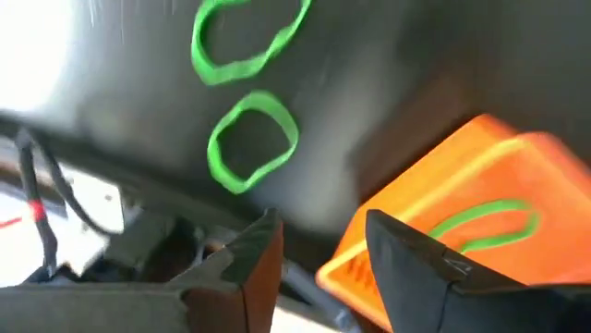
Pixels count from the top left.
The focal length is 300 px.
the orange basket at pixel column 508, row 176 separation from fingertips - 5 in
